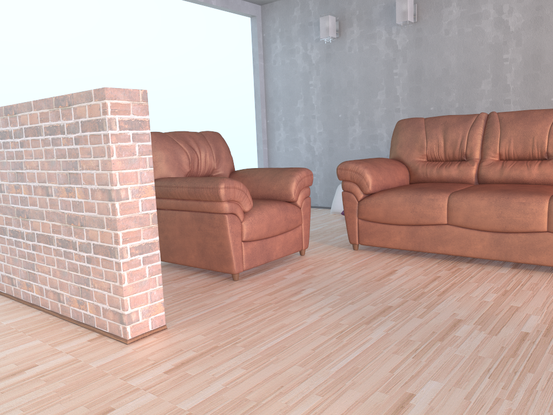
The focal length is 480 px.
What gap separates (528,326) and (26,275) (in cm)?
246

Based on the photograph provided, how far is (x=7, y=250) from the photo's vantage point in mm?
2664

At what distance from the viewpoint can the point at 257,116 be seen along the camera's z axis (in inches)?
237

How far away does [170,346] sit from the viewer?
6.49 ft

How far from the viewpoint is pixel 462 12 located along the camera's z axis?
4.44m

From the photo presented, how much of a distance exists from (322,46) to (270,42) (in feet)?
2.55

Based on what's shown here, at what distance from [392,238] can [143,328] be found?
1853 mm

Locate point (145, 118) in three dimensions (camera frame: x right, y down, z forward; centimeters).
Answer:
(-56, -38, 202)

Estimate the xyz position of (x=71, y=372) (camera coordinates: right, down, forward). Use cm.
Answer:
(-76, 61, 178)

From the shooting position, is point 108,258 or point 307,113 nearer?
point 108,258

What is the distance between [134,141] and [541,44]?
3.71 m

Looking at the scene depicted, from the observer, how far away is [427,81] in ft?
15.5

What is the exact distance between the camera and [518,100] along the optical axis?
4.25 metres

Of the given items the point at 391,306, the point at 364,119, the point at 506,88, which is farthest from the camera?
the point at 364,119

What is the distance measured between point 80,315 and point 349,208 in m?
1.96

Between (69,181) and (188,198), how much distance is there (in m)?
0.84

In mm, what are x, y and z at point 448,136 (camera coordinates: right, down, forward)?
(1315, -539, 3662)

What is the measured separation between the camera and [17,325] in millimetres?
2300

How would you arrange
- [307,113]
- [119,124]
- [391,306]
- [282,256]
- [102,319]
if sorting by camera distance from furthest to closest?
1. [307,113]
2. [282,256]
3. [391,306]
4. [102,319]
5. [119,124]

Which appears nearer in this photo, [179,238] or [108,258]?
[108,258]

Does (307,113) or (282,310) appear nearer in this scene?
(282,310)

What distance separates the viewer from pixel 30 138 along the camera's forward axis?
7.59 ft

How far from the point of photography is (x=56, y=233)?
2.28 meters
